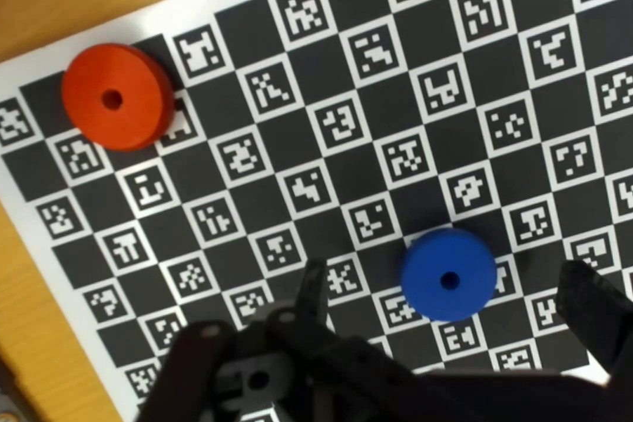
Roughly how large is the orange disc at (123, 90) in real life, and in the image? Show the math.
Real span ≈ 3.8 cm
Opposite edges: (81, 133), (154, 60)
Span in the image = √((154 − 81)² + (133 − 60)²) = 103 px
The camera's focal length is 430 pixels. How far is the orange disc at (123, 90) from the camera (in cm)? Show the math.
Depth = focal length × real span / span in the image = 430 × 3.8 / 103 = 15.9 cm
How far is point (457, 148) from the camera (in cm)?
16.4
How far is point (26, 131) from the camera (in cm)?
16.7
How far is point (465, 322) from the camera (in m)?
0.18
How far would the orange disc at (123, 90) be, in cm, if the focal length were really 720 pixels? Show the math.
Depth = focal length × real span / span in the image = 720 × 3.8 / 103 = 26.6 cm
